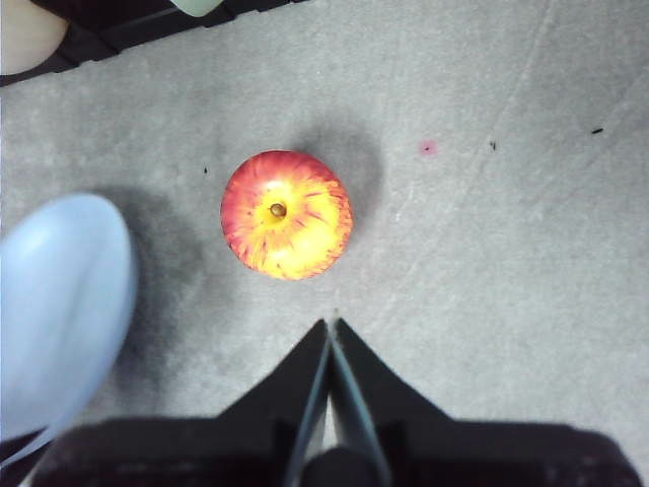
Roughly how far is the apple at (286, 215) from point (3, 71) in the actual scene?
21.9 cm
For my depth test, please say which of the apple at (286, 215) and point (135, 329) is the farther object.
Point (135, 329).
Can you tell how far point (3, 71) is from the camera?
Point (3, 71) sits about 29.8 cm away.
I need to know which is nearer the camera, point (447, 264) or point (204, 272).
Point (447, 264) is closer.
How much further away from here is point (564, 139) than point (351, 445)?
About 16.0 cm further away.
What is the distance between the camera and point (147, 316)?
About 35.5 cm.
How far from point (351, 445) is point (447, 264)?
It comes to 19.6 cm.
